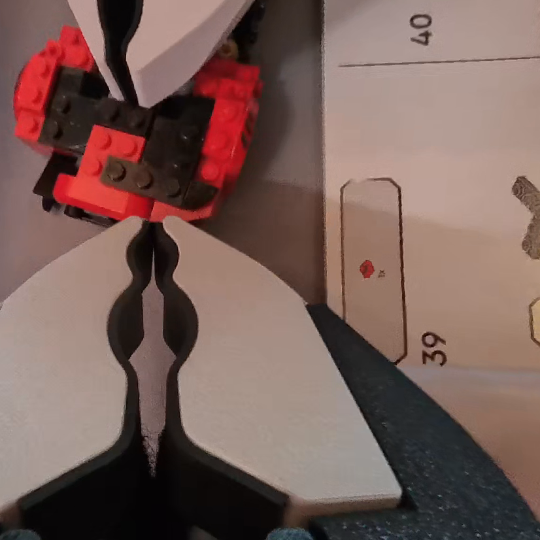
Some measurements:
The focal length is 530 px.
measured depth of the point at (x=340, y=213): 0.17 m
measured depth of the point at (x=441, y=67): 0.17 m
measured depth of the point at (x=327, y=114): 0.17 m
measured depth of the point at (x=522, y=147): 0.17 m
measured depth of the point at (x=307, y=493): 0.07 m
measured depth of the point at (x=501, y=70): 0.17 m
